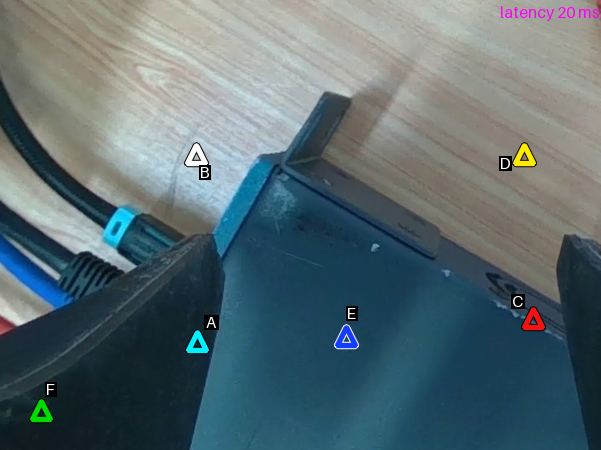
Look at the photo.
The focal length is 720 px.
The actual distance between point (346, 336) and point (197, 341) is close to 3.8cm.
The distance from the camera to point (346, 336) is 16.5cm.
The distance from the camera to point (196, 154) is 21.2cm.
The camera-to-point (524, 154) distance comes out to 19.4cm.
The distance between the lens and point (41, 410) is 8.2cm.
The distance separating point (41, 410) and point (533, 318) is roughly 11.0cm.
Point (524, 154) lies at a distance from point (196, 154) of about 9.3cm.
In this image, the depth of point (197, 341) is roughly 14.0cm.
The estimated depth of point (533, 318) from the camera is 15.8cm.
